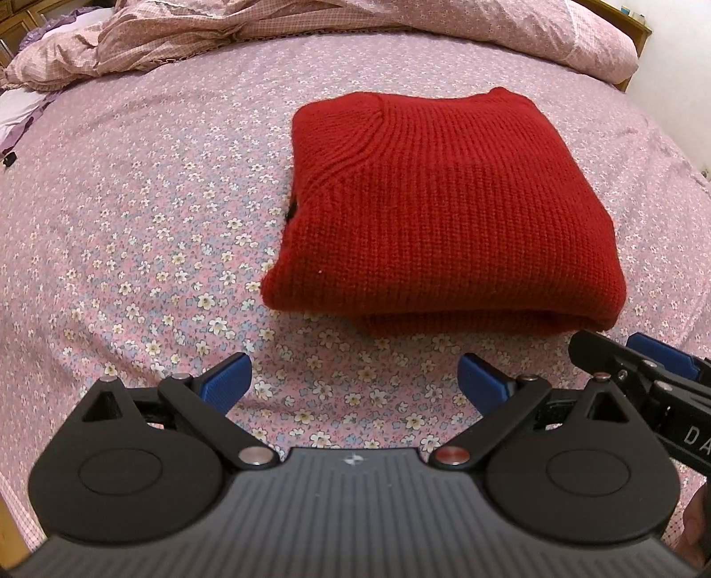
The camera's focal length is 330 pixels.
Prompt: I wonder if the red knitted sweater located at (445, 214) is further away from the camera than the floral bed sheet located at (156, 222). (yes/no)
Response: no

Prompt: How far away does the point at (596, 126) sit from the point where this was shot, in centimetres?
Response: 39 centimetres

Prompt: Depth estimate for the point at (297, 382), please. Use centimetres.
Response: 18 centimetres

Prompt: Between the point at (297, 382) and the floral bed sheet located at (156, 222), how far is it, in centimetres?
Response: 18 centimetres

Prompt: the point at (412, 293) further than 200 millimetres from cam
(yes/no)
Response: no

